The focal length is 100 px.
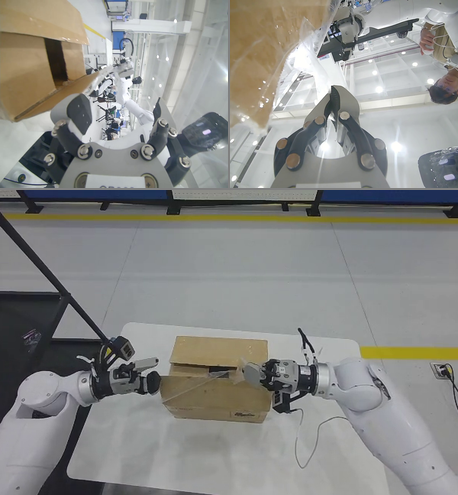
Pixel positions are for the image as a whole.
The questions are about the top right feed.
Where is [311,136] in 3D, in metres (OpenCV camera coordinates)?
(-0.024, 0.031, 0.072)

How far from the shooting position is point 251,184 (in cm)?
306.0

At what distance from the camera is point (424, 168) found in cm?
40.9

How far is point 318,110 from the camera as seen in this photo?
9.5cm

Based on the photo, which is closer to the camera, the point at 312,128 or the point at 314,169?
the point at 314,169

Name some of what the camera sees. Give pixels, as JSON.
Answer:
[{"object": "crumpled clear plastic film", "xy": [306, 57]}, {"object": "round white ceiling lamps", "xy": [415, 64]}]

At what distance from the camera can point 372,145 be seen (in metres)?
0.071

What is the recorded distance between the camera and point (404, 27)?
1.982 ft

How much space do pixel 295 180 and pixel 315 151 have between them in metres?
0.031

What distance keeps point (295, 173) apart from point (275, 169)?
0.054 feet

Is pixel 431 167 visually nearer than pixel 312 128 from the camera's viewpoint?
No

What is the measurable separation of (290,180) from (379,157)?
0.175 feet

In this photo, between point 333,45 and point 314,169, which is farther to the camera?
point 333,45

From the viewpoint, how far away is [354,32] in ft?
0.971

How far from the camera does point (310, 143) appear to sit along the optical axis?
71mm

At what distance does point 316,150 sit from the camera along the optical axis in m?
0.083

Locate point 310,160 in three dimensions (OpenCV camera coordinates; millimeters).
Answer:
(-20, 40, 59)

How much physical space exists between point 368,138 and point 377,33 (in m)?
0.727
